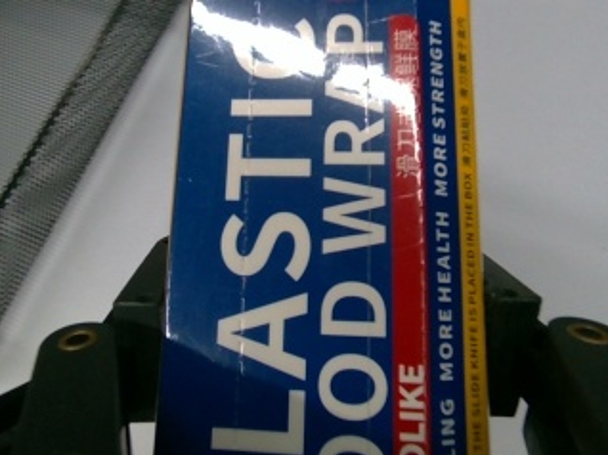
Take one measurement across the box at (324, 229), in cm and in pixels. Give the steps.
True size: about 5.2 cm
Opposite edges: (171, 229), (477, 229)
Apparent size = 477 - 171 = 306 px
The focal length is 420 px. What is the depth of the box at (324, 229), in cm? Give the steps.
Distance = focal length * true size / apparent size = 420 * 5.2 / 306 = 7.1 cm
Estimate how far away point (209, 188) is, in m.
0.074
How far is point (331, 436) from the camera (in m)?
0.064
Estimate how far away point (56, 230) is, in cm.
26.5
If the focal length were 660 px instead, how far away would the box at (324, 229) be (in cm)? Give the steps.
Distance = focal length * true size / apparent size = 660 * 5.2 / 306 = 11.2 cm
